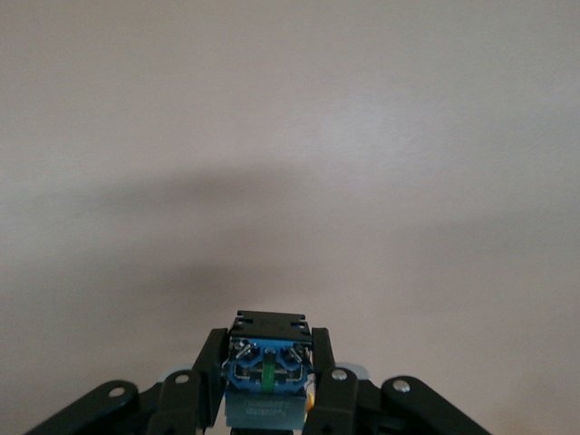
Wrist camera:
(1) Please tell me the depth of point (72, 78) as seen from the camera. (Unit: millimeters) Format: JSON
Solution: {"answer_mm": 302}
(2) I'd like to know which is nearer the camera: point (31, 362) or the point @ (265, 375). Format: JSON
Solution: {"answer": "point @ (265, 375)"}
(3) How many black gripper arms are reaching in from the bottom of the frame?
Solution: There are two, one on each side.
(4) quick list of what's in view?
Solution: Black gripper with blue and teal parts, plain pale surface
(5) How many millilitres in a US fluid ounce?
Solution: One US fluid ounce is about 29.57 mL.
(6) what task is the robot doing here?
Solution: Can't tell from this one frame, since the gripper is just over a mostly bare surface and no clear action shows.
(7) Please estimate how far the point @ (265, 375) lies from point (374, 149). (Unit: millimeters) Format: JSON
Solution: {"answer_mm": 230}
